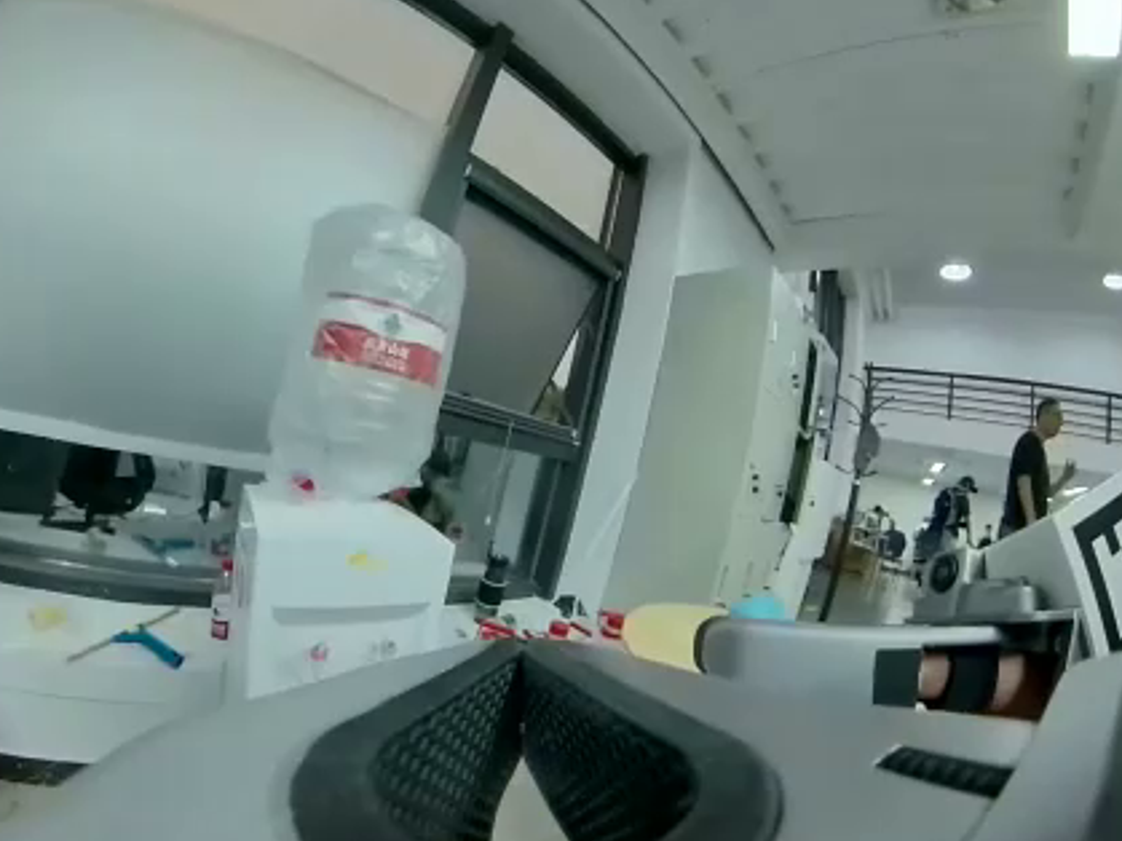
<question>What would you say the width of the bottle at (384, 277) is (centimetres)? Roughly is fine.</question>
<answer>23</answer>
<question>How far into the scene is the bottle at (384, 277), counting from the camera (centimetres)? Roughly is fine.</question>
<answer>53</answer>
